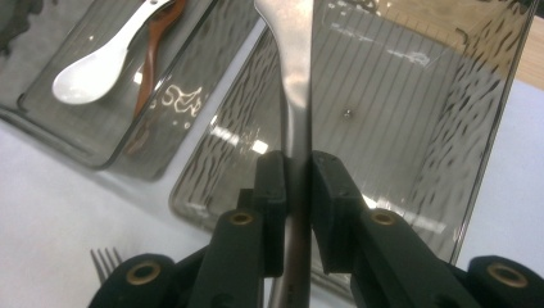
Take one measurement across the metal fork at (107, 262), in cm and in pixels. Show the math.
True size ~ 2.1 cm
Opposite edges: (95, 267), (120, 258)
Size in the image = sqrt((120 - 95)**2 + (267 - 258)**2) = 27 px
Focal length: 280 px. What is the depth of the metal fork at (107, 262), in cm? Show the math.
Distance = focal length * true size / size in the image = 280 * 2.1 / 27 = 21.8 cm
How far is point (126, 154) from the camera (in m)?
0.17
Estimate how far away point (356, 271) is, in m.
0.07
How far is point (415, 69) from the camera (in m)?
0.25
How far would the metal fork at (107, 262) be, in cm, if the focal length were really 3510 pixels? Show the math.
Distance = focal length * true size / size in the image = 3510 * 2.1 / 27 = 273.0 cm
